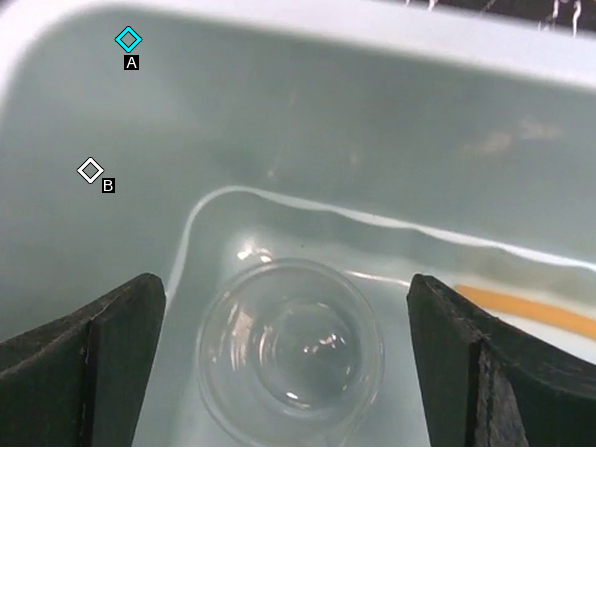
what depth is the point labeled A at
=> 11.5 centimetres.
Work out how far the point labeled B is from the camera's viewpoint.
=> 13.4 centimetres.
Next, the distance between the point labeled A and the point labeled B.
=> 3.6 centimetres.
